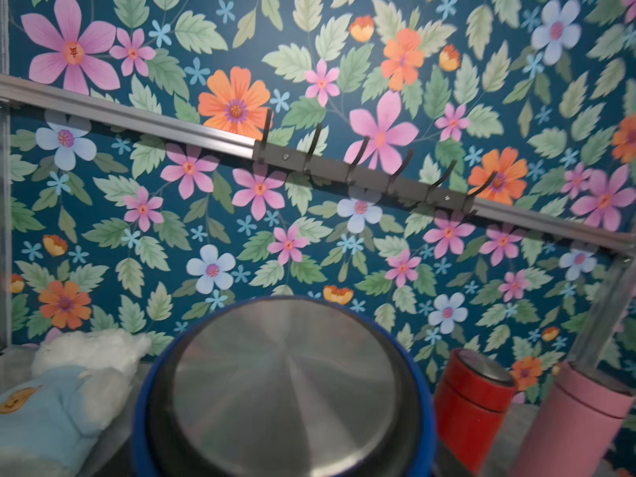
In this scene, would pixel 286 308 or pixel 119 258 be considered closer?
pixel 286 308

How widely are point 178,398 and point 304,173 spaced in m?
0.402

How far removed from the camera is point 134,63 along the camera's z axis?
0.372 m

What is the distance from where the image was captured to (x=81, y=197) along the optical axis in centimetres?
39.7

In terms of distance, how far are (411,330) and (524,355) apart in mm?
301

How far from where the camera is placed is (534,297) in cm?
64.9

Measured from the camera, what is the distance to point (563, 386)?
38.6 cm

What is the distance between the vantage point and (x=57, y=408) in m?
0.240

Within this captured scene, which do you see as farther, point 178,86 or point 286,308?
point 178,86

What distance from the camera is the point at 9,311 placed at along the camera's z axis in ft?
1.315

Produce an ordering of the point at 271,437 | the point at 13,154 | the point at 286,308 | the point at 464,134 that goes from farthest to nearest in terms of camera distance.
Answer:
the point at 464,134 > the point at 13,154 > the point at 286,308 > the point at 271,437

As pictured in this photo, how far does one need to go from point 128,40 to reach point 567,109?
2.541 feet

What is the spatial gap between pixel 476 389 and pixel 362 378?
294 millimetres

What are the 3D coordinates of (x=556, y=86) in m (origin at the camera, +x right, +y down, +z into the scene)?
(0.438, -0.264, 0.549)

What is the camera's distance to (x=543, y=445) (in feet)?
1.271

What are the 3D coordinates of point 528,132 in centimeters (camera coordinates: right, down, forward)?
(39.5, -18.8, 55.5)

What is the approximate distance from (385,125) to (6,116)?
0.591m

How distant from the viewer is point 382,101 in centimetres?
47.8

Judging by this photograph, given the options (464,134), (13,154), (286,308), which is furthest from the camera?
(464,134)

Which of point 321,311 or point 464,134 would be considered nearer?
point 321,311

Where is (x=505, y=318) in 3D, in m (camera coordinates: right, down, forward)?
(0.416, 0.169, 0.646)

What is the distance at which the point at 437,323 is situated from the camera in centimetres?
61.2

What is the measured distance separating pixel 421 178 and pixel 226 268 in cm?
40.1
